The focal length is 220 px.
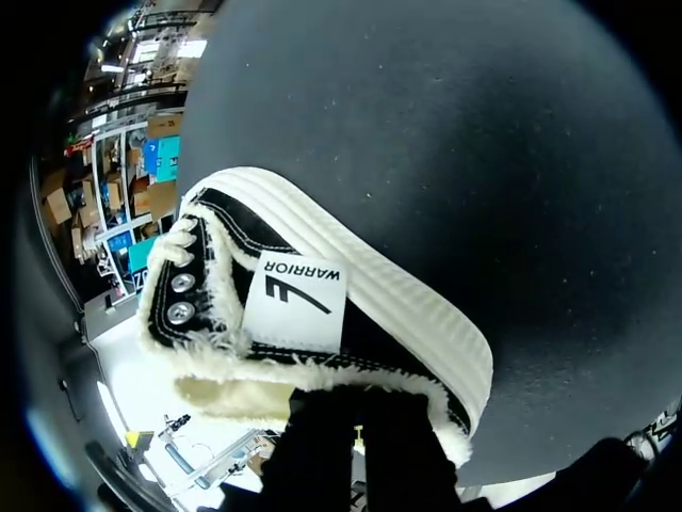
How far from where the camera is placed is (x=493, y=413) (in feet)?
0.304

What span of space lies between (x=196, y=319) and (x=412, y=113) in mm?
111

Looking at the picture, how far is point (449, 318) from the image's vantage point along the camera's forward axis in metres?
0.085

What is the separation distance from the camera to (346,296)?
3.22 inches

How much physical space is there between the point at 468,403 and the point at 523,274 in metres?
0.053

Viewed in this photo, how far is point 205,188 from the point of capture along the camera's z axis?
4.70 inches

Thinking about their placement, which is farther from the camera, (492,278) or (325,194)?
(325,194)

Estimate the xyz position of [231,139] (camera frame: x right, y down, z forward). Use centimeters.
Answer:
(-11.0, -11.8, 15.1)

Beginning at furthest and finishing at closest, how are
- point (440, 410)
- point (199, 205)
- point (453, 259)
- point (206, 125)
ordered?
point (206, 125) → point (199, 205) → point (453, 259) → point (440, 410)

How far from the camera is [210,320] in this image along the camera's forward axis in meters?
0.063

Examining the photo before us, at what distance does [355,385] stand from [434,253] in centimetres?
6.0

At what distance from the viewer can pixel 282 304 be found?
0.236 feet

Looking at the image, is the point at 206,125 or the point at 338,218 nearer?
the point at 338,218

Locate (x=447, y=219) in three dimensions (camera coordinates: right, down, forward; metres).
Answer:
(0.036, -0.021, 0.081)

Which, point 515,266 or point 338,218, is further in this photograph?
point 338,218

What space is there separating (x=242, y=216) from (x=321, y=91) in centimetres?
7.9

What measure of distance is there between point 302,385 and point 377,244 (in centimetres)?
7.0

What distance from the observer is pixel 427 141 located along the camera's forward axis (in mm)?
73

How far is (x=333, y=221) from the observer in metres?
0.112

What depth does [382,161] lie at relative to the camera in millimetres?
88

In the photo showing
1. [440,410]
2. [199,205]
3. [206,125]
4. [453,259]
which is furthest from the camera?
[206,125]

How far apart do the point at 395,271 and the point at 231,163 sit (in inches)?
6.84

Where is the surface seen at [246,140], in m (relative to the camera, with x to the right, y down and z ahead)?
(-0.085, -0.103, 0.138)
